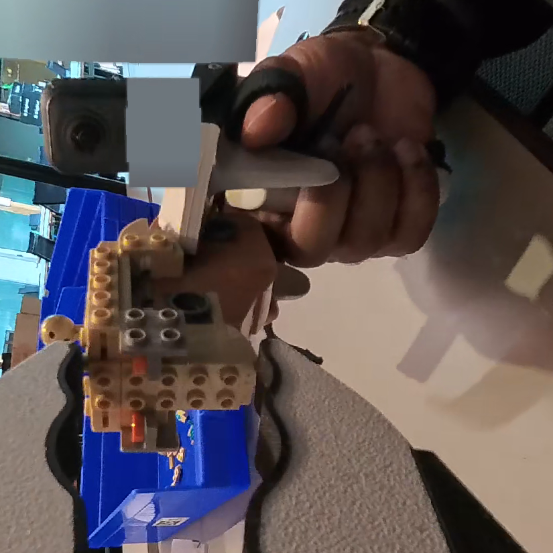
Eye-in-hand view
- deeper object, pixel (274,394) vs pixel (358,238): pixel (358,238)
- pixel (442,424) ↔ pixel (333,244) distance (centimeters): 11
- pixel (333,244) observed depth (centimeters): 25
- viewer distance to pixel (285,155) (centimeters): 22
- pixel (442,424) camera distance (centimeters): 27
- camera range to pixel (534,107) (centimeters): 31
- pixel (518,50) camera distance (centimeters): 32
